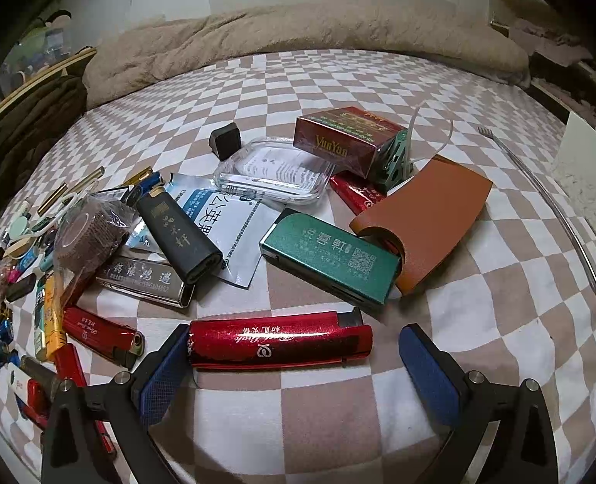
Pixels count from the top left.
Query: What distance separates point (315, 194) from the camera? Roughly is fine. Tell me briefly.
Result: Around 157 millimetres.
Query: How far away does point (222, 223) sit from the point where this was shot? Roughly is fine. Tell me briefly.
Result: Looks like 154 millimetres.
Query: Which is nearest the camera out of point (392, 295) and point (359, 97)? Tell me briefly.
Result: Point (392, 295) is in front.
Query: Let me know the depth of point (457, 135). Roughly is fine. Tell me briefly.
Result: It's 234 millimetres away.
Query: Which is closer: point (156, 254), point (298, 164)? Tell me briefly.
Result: Point (156, 254) is the nearer one.
